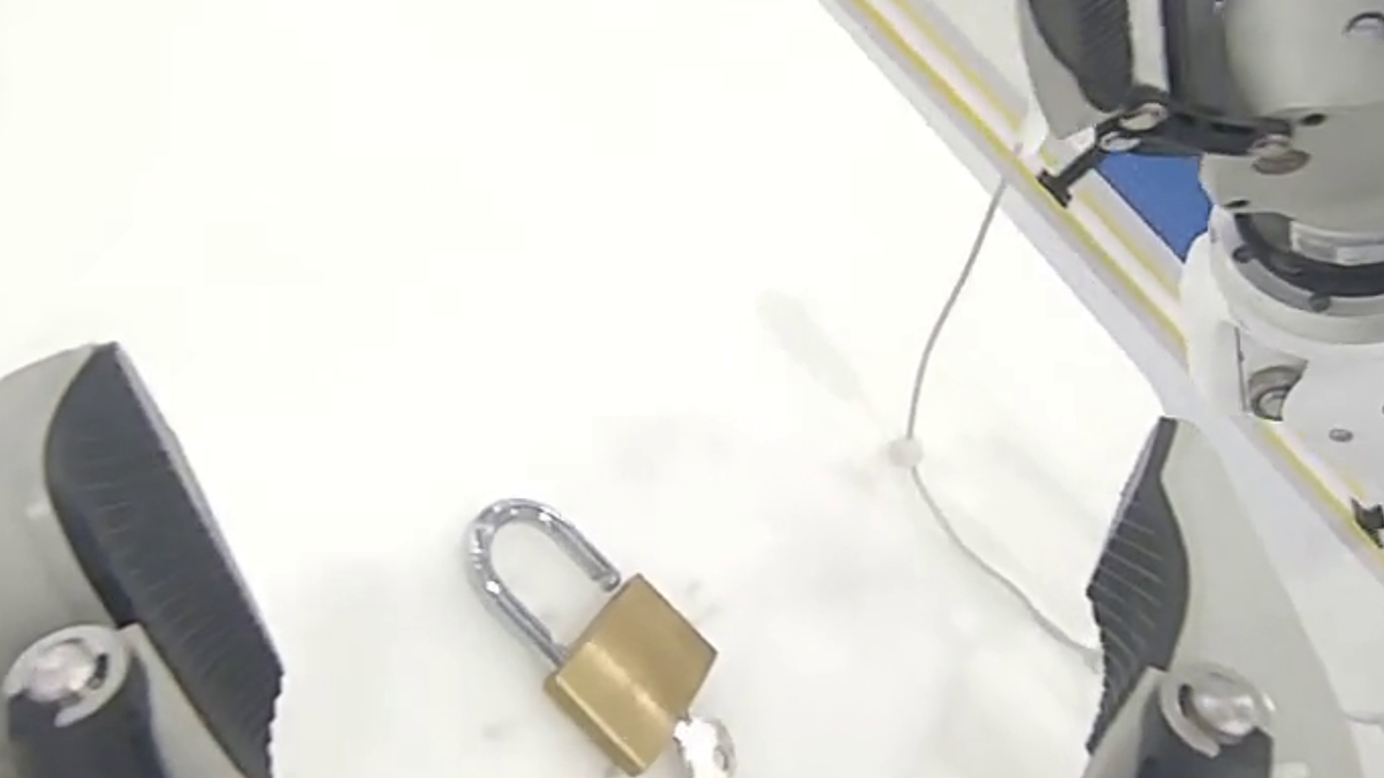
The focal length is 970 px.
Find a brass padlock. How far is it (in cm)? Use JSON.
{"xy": [627, 683], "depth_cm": 25.5}
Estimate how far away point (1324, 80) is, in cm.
20.6
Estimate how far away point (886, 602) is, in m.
0.361
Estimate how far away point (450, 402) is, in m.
0.283
